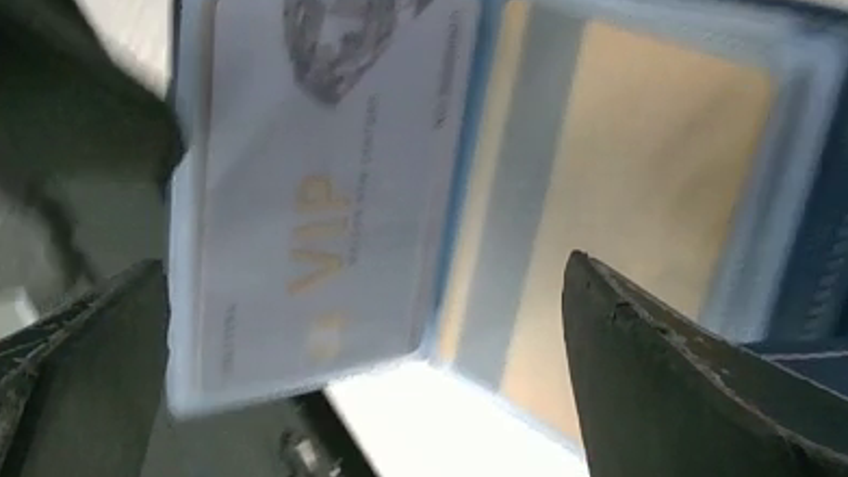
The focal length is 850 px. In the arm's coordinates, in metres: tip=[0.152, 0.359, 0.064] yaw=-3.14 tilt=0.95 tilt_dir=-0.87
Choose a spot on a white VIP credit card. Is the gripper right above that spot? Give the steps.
White VIP credit card: at (337, 87)
Where the gripper would land: (505, 226)
Gap right in the image ≈ -0.018 m
Gap up in the image ≈ 0.031 m
Image right, in the arm's axes = (cos(yaw), sin(yaw)) = (cos(-3.14), sin(-3.14)) = (-1.000, -0.002)
Image up, in the arm's axes = (-sin(yaw), cos(yaw)) = (0.002, -1.000)
Move = gap right · image right + gap up · image up = -0.018 · (-1.000, -0.002) + 0.031 · (0.002, -1.000) = (0.018, -0.031) m
Goal = tip + move = (0.152, 0.359) + (0.018, -0.031) = (0.170, 0.328) m
Distance to move = √(0.018² + (-0.031)²) = 0.036 m
Lined up (within 0.02 m)? 0.036 ≥ 0.02, so no
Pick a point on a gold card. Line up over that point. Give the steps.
Gold card: at (627, 165)
Where the gripper would land: (505, 226)
Gap right in the image ≈ 0.028 m
Gap up in the image ≈ 0.018 m
Image right, in the arm's axes = (cos(yaw), sin(yaw)) = (cos(-3.14), sin(-3.14)) = (-1.000, -0.002)
Image up, in the arm's axes = (-sin(yaw), cos(yaw)) = (0.002, -1.000)
Move = gap right · image right + gap up · image up = 0.028 · (-1.000, -0.002) + 0.018 · (0.002, -1.000) = (-0.028, -0.018) m
Goal = tip + move = (0.152, 0.359) + (-0.028, -0.018) = (0.124, 0.341) m
Distance to move = √((-0.028)² + (-0.018)²) = 0.033 m
Lined up to begin with (within 0.02 m)? 0.033 ≥ 0.02, so no
